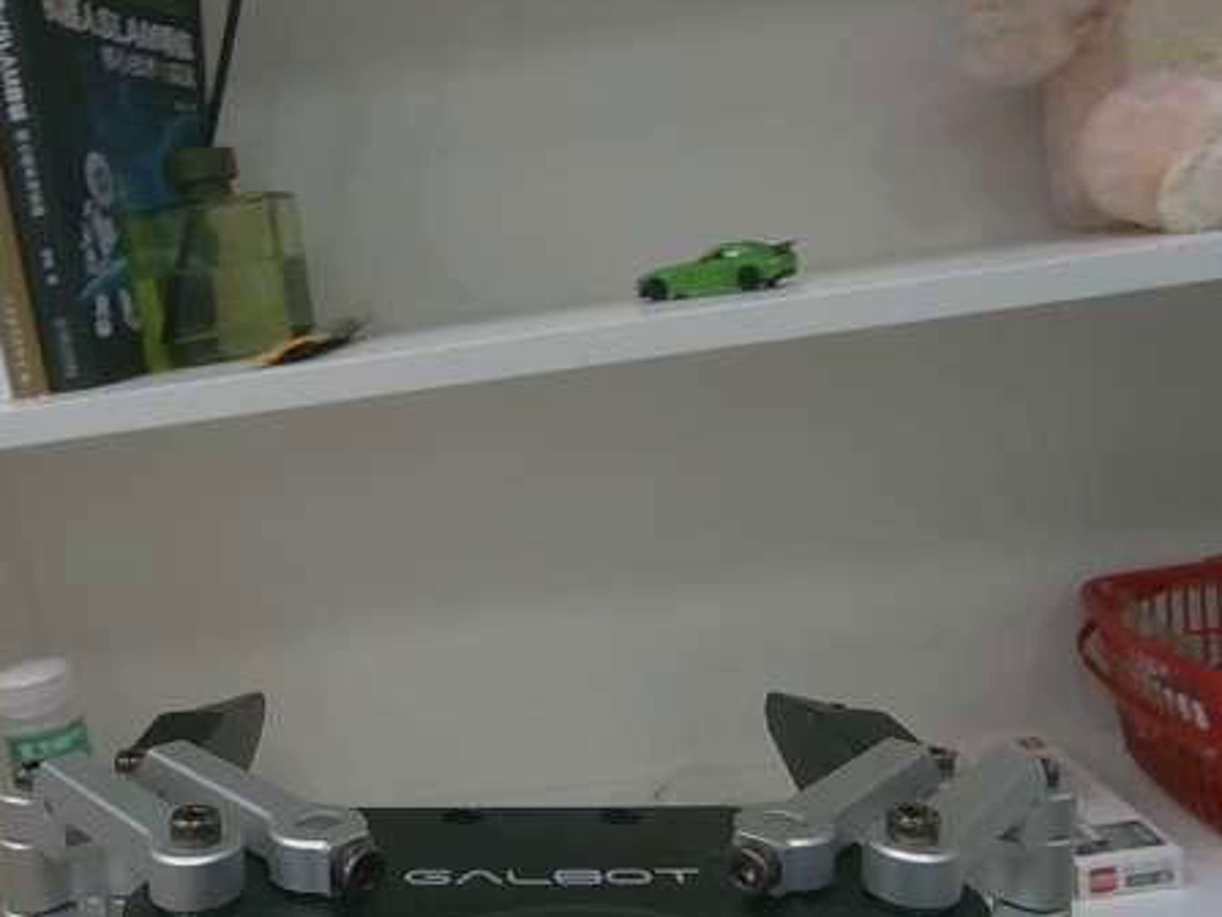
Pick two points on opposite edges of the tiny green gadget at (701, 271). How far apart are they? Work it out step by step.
Actual size: about 8.1 cm
Endpoints: (638, 280), (798, 259)
Apparent size = sqrt((798 - 638)^2 + (280 - 259)^2) = 161 px
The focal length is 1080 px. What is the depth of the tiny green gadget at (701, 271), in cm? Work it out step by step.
Distance = focal length * actual size / apparent size = 1080 * 8.1 / 161 = 54.3 cm
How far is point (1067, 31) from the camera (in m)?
0.559
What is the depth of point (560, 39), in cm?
67.7
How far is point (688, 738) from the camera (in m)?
0.763
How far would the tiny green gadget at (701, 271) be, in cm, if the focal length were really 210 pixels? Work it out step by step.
Distance = focal length * actual size / apparent size = 210 * 8.1 / 161 = 10.6 cm
